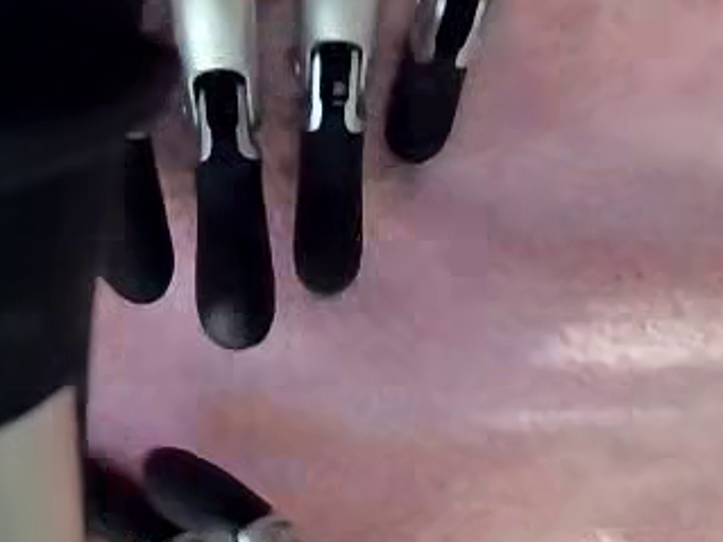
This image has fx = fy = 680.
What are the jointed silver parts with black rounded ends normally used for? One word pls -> Gripping
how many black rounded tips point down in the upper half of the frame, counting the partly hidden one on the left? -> Four tips
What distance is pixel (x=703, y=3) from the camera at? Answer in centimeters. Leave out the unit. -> 18.9
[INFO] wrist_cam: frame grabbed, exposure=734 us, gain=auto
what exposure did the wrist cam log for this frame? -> The logged exposure was 734 us.
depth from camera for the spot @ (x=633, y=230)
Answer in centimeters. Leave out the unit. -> 19.8
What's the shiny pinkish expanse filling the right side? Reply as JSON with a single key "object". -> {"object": "surface"}
